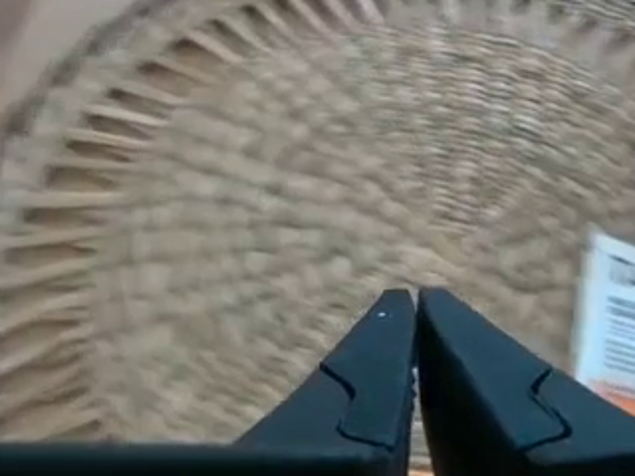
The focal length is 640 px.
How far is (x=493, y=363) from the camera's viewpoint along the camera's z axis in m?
0.076

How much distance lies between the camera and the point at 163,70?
297mm

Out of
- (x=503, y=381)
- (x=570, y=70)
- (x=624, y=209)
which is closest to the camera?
(x=503, y=381)

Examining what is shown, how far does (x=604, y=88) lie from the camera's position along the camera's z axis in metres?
0.276

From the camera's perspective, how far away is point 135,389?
22.2 centimetres

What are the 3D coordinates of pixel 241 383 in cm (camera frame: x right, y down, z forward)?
(-2.5, 4.9, 22.0)

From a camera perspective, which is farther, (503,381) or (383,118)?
(383,118)

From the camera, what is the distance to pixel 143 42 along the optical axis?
30.5 cm

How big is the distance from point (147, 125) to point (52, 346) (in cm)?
10.1

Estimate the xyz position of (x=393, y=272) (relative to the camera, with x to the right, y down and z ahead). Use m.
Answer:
(0.028, 0.013, 0.236)

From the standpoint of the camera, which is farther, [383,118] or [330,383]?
[383,118]

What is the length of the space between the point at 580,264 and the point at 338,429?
195mm

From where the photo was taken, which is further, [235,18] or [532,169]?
[235,18]

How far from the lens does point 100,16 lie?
1.038 ft

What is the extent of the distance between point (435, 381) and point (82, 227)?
20.0 centimetres

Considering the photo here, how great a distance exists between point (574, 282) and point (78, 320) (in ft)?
0.587

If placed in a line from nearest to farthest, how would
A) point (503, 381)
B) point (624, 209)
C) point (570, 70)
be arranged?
point (503, 381)
point (624, 209)
point (570, 70)

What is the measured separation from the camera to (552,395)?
0.067 m

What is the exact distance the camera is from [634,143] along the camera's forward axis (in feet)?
0.848

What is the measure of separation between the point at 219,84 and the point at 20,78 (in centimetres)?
9.1

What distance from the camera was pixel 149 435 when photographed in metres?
0.214

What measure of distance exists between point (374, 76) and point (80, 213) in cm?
13.8

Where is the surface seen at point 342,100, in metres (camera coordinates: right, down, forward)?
(0.011, -0.061, 0.282)
